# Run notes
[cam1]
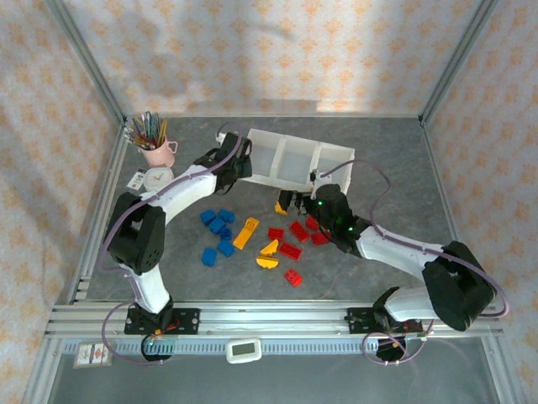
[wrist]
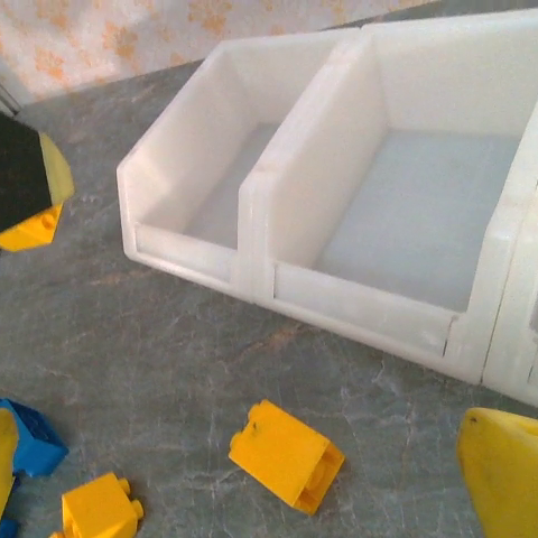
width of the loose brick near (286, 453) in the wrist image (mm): 31
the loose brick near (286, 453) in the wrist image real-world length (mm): 49
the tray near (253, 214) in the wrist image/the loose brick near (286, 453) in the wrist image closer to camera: loose brick
